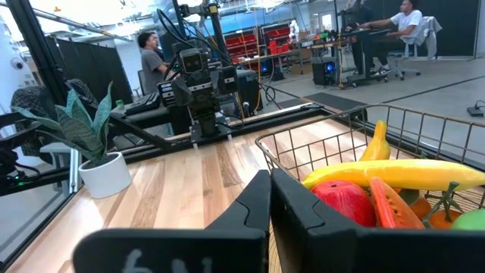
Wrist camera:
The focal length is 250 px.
The straight-line distance between the gripper tips and the yellow banana at pixel (377, 150) is 34.2 centimeters.
Pointing the fingers straight at the green apple at pixel (470, 222) calls for a shift of 19.0 centimeters right and 8.9 centimeters down.
Along the tool axis, the green apple at pixel (470, 222) sits beyond the tool tip by 7.7 centimeters.
